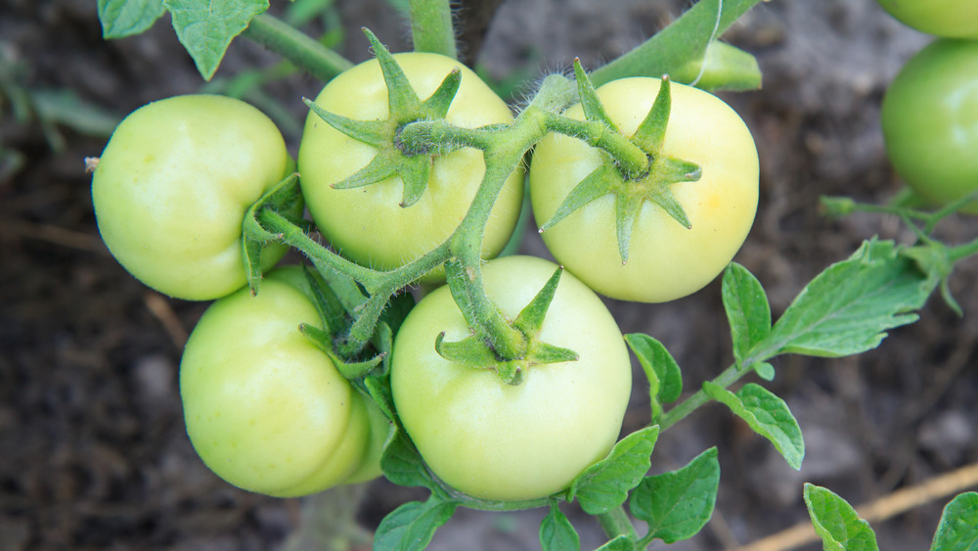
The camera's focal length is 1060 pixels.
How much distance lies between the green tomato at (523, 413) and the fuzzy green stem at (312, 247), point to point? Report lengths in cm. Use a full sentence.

The real-world distance between the green tomato at (523, 413) and the fuzzy green stem at (312, 247) is approximately 6.8 cm.

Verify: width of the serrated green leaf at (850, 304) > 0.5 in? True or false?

true

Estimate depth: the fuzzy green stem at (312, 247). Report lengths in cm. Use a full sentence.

In camera coordinates, the fuzzy green stem at (312, 247) has a depth of 26.7 cm.

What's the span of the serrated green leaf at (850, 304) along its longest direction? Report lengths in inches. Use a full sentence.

At its longest, the serrated green leaf at (850, 304) measures roughly 2.1 in.

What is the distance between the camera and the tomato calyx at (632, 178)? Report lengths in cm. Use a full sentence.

Seen from the camera, the tomato calyx at (632, 178) lies at a depth of 26.4 cm.

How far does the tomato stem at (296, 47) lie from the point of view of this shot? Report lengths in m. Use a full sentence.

In this image, the depth of the tomato stem at (296, 47) is roughly 0.324 m.

